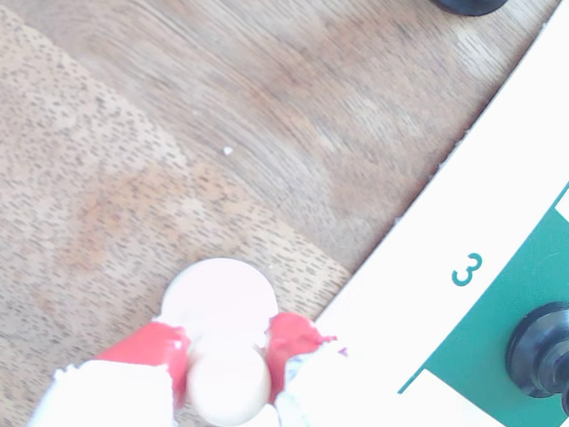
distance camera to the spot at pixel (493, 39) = 12.0 centimeters
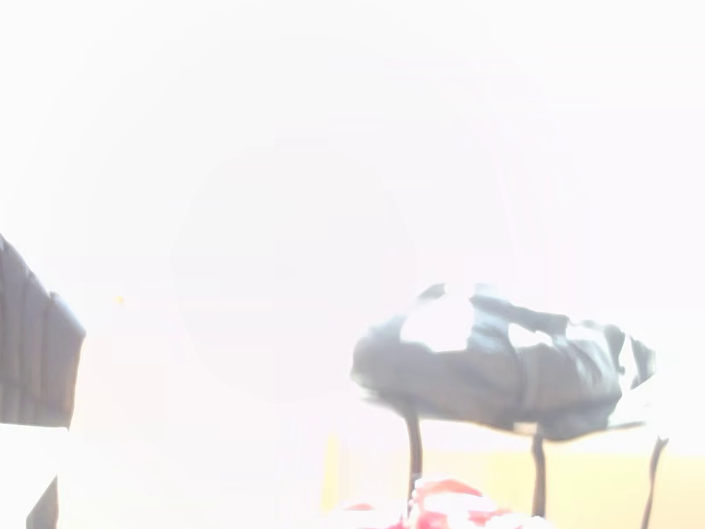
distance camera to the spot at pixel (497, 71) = 170.3 centimeters
